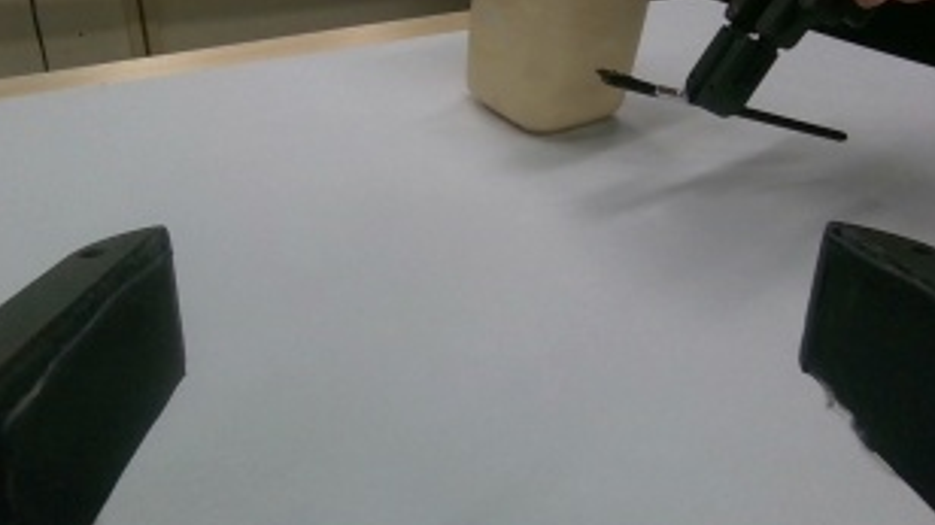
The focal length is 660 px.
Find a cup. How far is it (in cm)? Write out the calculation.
Position in the image: (560, 16)
Opposite edges: (470, 15), (642, 32)
Size in pixels = √((642 - 470)² + (32 - 15)²) = 173 px
Real size ≈ 10.0 cm
Distance = focal length × real size / size in pixels = 660 × 10.0 / 173 = 38.2 cm
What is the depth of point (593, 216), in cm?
32.3
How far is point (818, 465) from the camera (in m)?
0.21
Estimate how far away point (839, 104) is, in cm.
46.6
